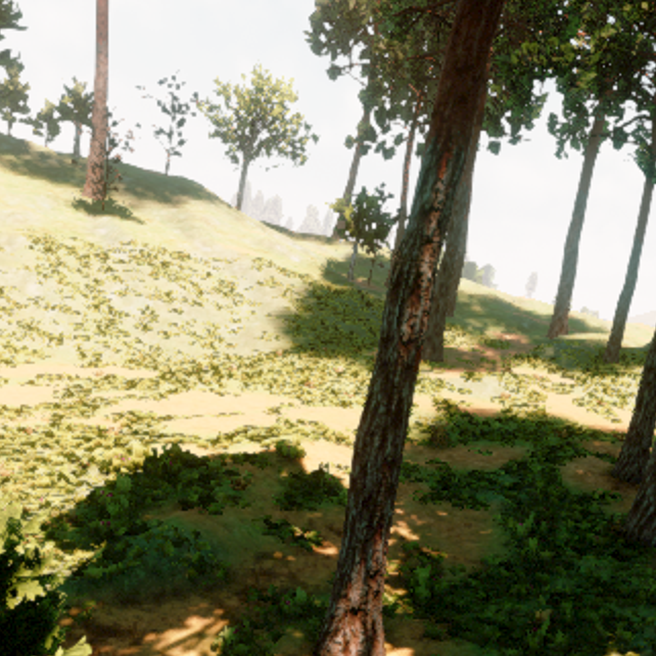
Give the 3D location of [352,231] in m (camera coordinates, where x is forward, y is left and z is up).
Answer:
(40.46, -1.69, 5.26)

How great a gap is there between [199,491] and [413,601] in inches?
181

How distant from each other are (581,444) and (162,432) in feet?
39.3

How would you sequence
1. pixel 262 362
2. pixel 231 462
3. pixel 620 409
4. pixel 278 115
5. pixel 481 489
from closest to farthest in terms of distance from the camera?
pixel 231 462 < pixel 481 489 < pixel 620 409 < pixel 262 362 < pixel 278 115

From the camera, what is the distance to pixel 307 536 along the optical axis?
37.0 ft

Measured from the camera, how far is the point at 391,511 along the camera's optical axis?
25.1 feet

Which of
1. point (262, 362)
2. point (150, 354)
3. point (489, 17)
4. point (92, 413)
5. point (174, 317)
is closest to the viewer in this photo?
point (489, 17)

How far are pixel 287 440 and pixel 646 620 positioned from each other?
10.0 metres

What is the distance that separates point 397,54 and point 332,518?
1710 inches

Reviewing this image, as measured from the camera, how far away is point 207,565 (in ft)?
32.5

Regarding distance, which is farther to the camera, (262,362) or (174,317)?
(174,317)

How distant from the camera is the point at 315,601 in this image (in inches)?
366

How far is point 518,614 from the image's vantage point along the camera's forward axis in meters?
8.91

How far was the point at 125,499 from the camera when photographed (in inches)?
442

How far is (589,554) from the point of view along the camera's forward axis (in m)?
10.4

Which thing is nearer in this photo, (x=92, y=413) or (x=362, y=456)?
(x=362, y=456)

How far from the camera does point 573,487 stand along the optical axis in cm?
1403

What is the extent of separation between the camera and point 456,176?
7.39 m

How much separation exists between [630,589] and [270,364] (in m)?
19.4

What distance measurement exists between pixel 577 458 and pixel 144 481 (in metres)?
10.9

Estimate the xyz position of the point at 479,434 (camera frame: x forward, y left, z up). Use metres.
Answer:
(19.55, -4.69, -3.33)

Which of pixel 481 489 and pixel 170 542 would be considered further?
pixel 481 489

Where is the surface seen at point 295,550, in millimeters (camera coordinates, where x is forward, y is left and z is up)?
(10941, 559, -3871)
